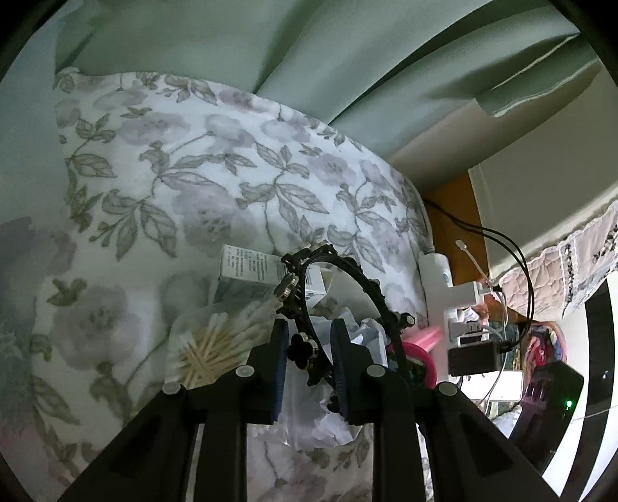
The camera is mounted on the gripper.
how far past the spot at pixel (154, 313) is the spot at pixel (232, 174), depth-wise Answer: About 75 millimetres
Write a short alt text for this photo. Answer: A black gripper reaches toward a small cluster of items on a floral-patterned cloth.
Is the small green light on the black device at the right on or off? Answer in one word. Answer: On
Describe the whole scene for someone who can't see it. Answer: A black two-fingered gripper points at a surface covered with a white cloth printed with grey flowers and leaves. In front of it are a dark ring-shaped item, a printed white box, some thin white-tipped sticks and clear plastic. Pale green fabric hangs behind, and cables and a black device with a green light are on the right.
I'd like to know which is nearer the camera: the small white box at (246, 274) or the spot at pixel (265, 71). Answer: The small white box at (246, 274)
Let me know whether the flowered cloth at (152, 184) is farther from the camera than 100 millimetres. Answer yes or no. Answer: Yes
